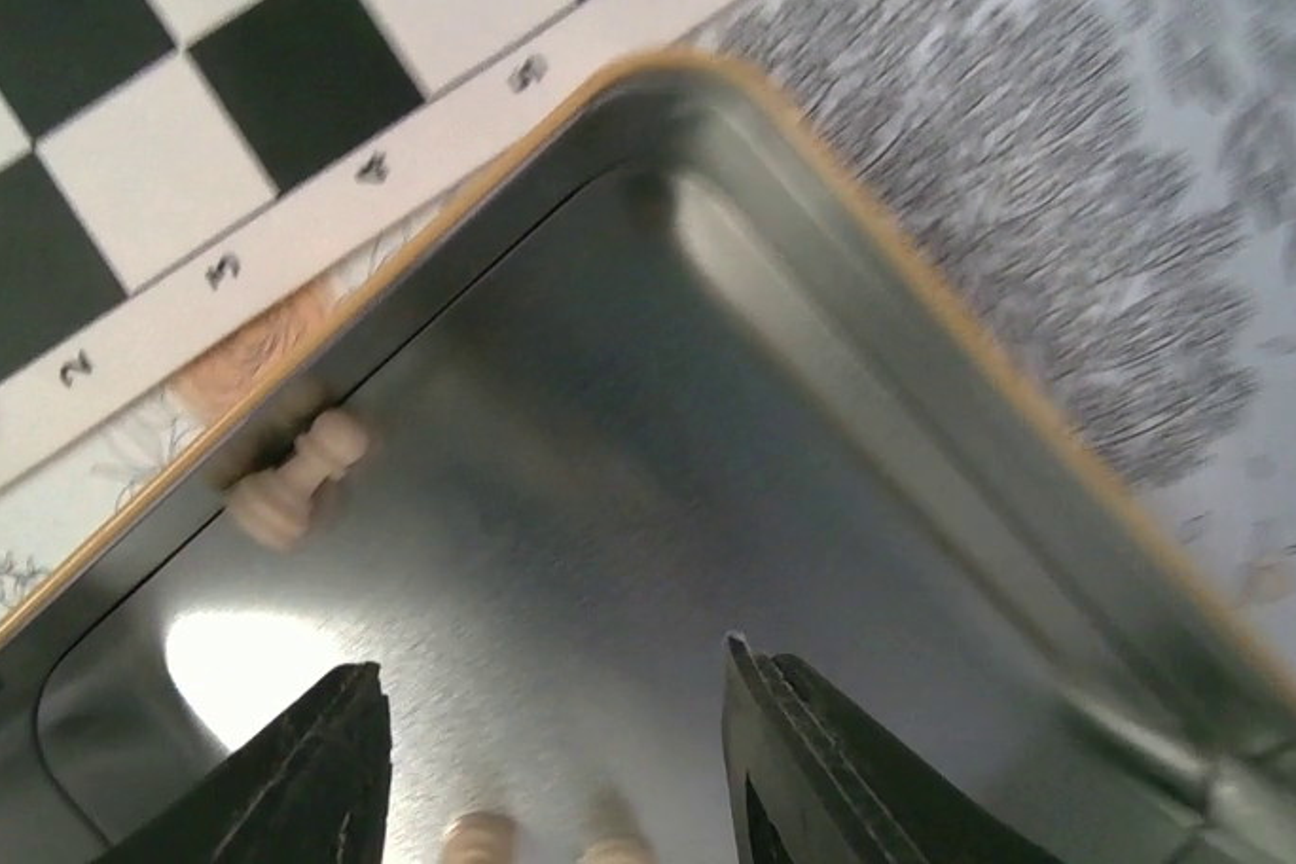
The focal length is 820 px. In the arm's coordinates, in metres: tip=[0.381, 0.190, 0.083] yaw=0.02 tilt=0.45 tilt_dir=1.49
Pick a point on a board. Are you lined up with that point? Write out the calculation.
Board: pixel (82, 143)
Going straight down, the gripper lands at: (561, 585)
Gap right in the picture ≈ -0.098 m
Gap up in the picture ≈ 0.092 m
Picture right, in the arm's axes = (cos(yaw), sin(yaw)) = (cos(0.02), sin(0.02)) = (1.000, 0.020)
Picture up, in the arm's axes = (-sin(yaw), cos(yaw)) = (-0.020, 1.000)
Move = gap right × picture right + gap up × picture up = -0.098 × (1.000, 0.020) + 0.092 × (-0.020, 1.000) = (-0.100, 0.090) m
New position = tip + move = (0.381, 0.190) + (-0.100, 0.090) = (0.281, 0.280) m
Length of the move = √((-0.100)² + 0.090²) = 0.135 m
Lined up (within 0.02 m)? 0.135 ≥ 0.02, so no
